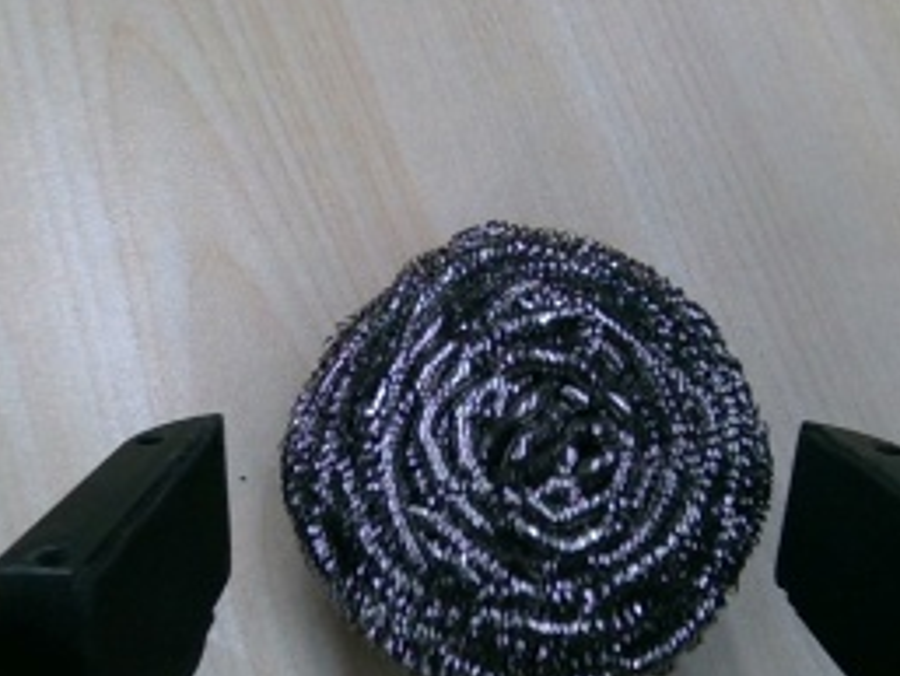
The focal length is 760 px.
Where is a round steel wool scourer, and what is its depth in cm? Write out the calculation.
Pixel: (527, 453)
Opposite edges: (344, 329), (716, 609)
Size in the image = √((716 − 344)² + (609 − 329)²) = 466 px
Real size ≈ 5.8 cm
Depth = focal length × real size ÷ size in the image = 760 × 5.8 ÷ 466 = 9.5 cm
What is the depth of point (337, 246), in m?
0.128
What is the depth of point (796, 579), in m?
0.092
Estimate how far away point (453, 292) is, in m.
0.095
